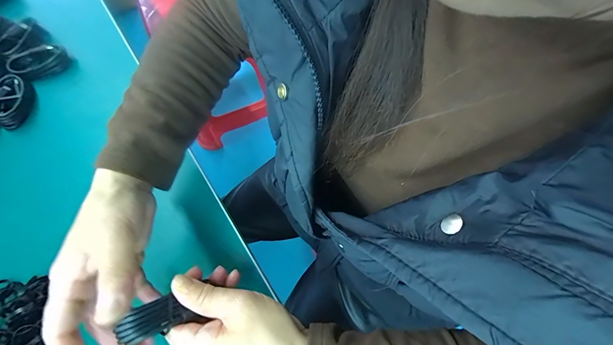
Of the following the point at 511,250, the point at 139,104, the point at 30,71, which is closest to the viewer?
the point at 511,250

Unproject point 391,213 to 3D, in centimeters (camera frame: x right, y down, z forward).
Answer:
(5.0, 2.4, 18.0)

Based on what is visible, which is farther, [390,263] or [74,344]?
[74,344]

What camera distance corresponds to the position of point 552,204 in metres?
0.11

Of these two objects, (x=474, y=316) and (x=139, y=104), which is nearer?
(x=474, y=316)

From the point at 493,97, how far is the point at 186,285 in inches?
9.44

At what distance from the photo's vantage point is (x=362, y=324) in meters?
0.47

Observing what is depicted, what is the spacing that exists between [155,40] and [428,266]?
310 millimetres

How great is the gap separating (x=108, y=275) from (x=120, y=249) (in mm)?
18

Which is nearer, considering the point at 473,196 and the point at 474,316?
the point at 474,316

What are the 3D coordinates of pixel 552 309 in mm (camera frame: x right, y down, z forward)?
(76, 42, 94)

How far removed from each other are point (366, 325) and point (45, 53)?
23.96 inches

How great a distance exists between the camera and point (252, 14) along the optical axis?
197mm

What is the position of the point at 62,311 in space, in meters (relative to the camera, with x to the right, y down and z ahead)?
(-0.171, 0.098, 0.220)

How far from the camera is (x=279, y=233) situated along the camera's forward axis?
2.063ft

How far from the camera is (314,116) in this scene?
0.638 ft

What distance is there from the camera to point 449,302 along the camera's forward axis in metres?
0.11

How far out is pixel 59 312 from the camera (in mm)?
220

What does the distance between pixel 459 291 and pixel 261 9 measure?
0.606 ft

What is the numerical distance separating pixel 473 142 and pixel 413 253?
70 mm

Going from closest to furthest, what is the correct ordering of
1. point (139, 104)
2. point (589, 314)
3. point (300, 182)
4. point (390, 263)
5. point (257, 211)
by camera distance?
point (589, 314)
point (390, 263)
point (300, 182)
point (139, 104)
point (257, 211)

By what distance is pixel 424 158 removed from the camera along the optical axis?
181 mm

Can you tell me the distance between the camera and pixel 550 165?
116 mm
